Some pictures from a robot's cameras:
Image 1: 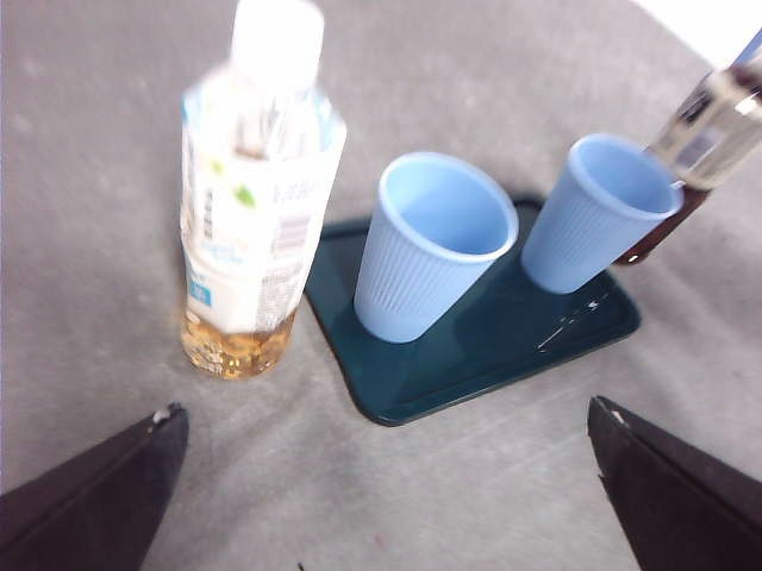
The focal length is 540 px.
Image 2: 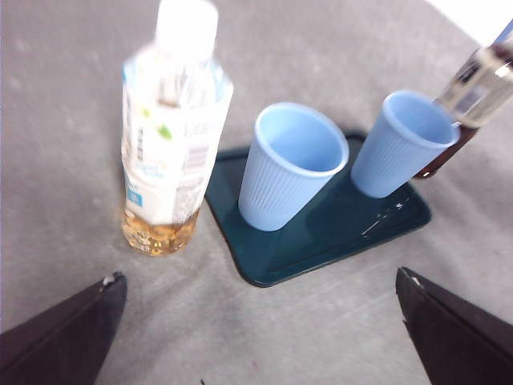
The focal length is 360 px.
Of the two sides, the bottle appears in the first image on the left.
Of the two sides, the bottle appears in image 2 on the left.
